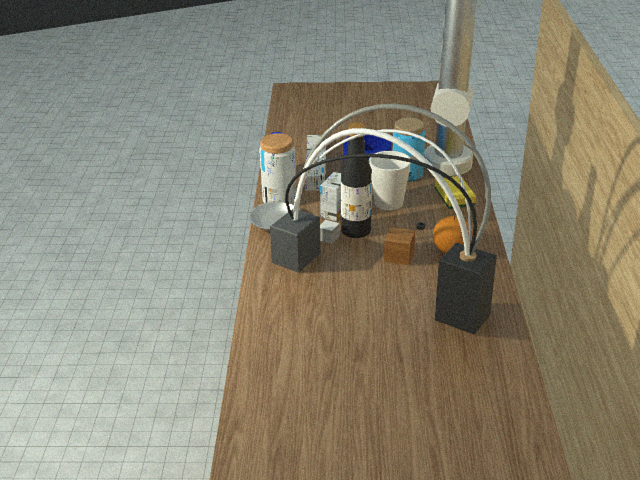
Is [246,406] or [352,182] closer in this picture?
[246,406]

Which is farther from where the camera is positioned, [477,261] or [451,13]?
[451,13]

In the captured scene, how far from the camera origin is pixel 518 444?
1.259 metres

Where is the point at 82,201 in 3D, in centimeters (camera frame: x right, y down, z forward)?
(-87.5, -14.2, 319.7)

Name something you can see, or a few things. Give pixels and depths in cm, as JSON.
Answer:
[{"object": "bottle", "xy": [356, 189], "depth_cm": 166.5}, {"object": "cup", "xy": [389, 180], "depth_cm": 176.2}]

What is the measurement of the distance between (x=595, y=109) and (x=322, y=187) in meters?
0.590

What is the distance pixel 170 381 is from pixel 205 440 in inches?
9.87

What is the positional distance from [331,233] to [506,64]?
9.210 feet

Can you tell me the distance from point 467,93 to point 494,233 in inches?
12.83

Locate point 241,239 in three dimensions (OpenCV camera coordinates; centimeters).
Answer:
(-26.8, -0.2, 296.1)

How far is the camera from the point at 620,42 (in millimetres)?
4441

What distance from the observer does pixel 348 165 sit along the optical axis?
1650 millimetres

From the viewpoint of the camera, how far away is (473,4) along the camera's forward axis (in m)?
1.743

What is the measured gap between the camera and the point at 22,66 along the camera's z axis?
4323mm

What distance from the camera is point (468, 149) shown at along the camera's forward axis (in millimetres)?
1959

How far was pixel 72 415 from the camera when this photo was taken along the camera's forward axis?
227.0cm

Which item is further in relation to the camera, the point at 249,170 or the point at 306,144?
the point at 249,170

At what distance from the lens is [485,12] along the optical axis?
4.869 m
